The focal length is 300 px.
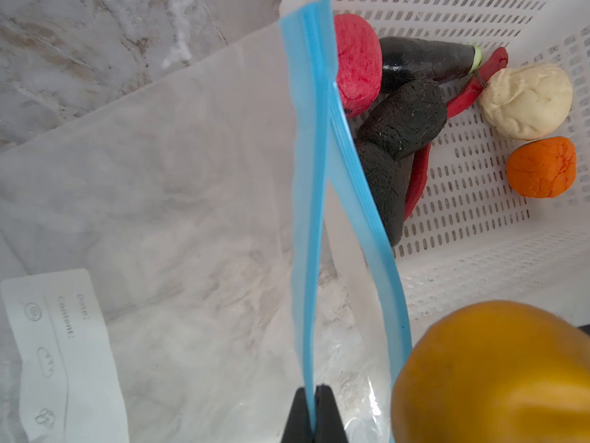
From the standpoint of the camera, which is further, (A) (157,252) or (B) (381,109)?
(B) (381,109)

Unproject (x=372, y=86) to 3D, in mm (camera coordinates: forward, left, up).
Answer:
(233, -60, 96)

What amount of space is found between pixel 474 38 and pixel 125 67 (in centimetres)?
33.6

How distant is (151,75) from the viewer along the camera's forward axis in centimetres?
24.7

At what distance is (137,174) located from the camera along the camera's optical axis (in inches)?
9.23

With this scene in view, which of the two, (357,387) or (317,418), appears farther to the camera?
(357,387)

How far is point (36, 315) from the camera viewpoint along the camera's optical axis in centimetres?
20.6

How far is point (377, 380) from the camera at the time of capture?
265mm

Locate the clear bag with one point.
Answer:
(166, 186)

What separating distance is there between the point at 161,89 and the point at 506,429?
0.28 meters

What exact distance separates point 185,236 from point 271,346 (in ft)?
0.35

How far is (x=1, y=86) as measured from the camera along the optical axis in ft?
0.72

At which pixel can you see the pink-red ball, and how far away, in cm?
(356, 62), 22.2 cm

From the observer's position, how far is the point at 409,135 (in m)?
0.25

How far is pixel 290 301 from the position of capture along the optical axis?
252 mm

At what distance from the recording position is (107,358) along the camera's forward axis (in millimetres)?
213

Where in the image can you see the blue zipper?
(307, 186)

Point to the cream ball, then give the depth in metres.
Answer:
(526, 100), 0.278 metres

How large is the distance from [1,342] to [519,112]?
449 mm

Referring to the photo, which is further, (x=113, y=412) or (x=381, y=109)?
(x=381, y=109)

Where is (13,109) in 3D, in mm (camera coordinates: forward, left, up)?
(219, 191, 71)
